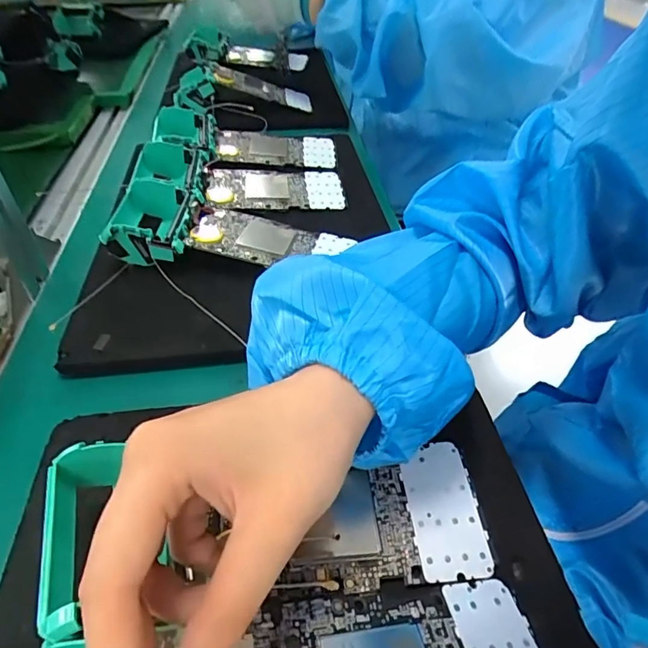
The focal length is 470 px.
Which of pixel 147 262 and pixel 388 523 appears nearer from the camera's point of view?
pixel 388 523

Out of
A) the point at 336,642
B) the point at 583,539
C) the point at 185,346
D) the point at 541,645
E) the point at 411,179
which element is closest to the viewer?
the point at 336,642

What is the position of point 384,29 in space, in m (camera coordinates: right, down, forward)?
(0.066, -0.321, 0.510)

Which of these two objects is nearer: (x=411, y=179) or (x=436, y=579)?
(x=436, y=579)

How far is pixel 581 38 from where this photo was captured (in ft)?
1.91

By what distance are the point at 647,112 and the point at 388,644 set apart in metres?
0.25

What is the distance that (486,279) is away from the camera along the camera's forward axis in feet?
0.89

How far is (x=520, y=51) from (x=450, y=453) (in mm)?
490

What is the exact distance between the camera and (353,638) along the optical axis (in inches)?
6.63

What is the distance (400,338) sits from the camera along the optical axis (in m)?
0.18

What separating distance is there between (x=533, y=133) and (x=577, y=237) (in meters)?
0.11

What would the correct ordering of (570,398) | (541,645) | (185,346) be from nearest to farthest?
(541,645) → (185,346) → (570,398)

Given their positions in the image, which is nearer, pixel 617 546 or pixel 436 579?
pixel 436 579

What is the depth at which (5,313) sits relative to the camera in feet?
1.08

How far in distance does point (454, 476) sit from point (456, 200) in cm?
17.1

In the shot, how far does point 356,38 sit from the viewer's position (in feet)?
1.72

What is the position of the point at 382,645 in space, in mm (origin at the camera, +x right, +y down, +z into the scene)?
(21, 116, 169)

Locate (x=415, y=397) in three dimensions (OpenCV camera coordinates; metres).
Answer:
(0.035, 0.028, 0.180)

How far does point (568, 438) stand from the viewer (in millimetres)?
335

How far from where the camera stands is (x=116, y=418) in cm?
26.9

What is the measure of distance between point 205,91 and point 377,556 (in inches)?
21.66

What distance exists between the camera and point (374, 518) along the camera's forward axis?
222 mm

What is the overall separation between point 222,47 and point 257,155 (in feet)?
1.09
